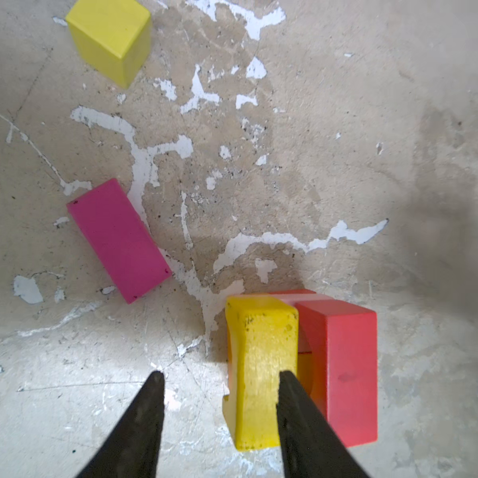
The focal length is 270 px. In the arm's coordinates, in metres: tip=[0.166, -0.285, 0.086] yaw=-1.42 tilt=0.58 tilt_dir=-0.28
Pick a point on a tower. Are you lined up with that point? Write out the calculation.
Tower: pixel (329, 323)
Where the gripper would land: (185, 330)
Offset right in the picture ≈ 0.059 m
Offset up in the picture ≈ 0.013 m
Picture right, in the arm's axes = (cos(yaw), sin(yaw)) = (cos(-1.42), sin(-1.42)) = (0.150, -0.989)
Picture up, in the arm's axes = (-sin(yaw), cos(yaw)) = (0.989, 0.150)
Move = offset right × picture right + offset up × picture up = 0.059 × (0.150, -0.989) + 0.013 × (0.989, 0.150) = (0.022, -0.056) m
Goal = tip + move = (0.166, -0.285) + (0.022, -0.056) = (0.188, -0.341) m
Length of the move = √(0.022² + (-0.056)²) = 0.060 m
Lined up (within 0.02 m)? 0.060 ≥ 0.02, so no
